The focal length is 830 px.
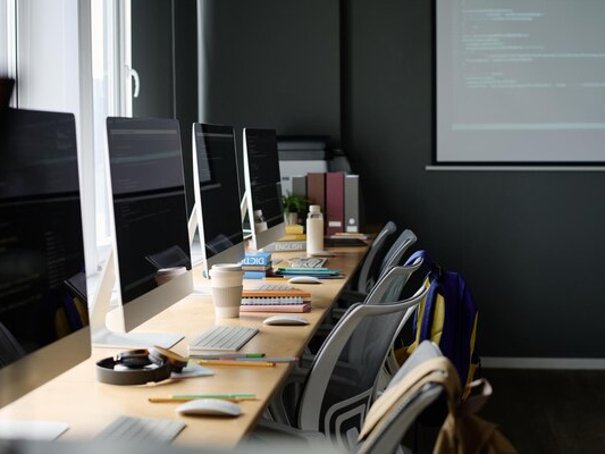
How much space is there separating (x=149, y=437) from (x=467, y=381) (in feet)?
6.40

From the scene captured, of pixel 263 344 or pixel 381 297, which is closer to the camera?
pixel 263 344

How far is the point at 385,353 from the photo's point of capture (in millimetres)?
2132

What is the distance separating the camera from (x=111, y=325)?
2.09m

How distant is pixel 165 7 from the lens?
4590 mm

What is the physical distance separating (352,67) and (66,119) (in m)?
3.83

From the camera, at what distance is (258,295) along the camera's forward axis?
2.55m

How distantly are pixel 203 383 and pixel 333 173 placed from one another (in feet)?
10.1

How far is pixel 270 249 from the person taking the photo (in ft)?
13.2

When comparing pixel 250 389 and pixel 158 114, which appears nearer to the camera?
pixel 250 389

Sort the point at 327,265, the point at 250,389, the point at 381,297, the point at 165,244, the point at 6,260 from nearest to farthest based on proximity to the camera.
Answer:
the point at 6,260 < the point at 250,389 < the point at 165,244 < the point at 381,297 < the point at 327,265

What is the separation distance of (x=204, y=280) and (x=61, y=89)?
953 millimetres

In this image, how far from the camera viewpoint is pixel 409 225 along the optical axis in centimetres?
512

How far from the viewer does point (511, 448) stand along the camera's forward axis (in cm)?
94

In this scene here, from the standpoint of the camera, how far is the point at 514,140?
5003mm

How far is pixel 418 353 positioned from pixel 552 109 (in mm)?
4000

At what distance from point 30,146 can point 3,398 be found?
1.00 meters

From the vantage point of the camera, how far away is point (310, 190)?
15.1 feet

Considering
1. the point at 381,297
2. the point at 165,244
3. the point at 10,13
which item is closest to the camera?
the point at 165,244

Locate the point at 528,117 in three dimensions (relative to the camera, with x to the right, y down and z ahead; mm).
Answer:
(1350, -655, 4982)

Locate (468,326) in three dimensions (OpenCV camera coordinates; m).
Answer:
(0.59, 0.35, 2.97)

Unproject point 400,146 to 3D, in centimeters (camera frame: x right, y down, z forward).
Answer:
(60, -49, 509)

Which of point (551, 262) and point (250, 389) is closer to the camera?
point (250, 389)
